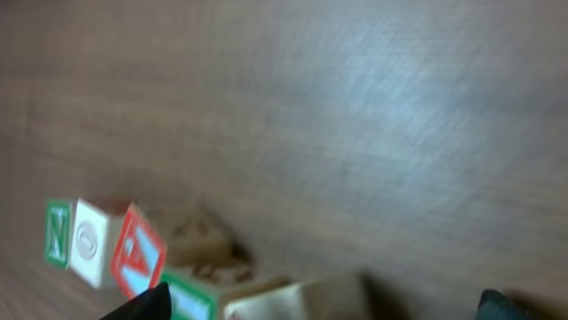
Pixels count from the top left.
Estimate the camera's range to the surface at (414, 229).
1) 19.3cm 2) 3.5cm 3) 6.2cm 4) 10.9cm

4

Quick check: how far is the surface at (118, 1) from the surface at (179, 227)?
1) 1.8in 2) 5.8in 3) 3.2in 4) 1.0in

2

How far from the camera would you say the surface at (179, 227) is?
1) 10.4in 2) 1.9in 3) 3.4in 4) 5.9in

4

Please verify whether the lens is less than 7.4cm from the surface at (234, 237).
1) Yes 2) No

2

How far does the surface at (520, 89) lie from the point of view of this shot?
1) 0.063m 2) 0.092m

2

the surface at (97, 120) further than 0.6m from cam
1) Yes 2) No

2

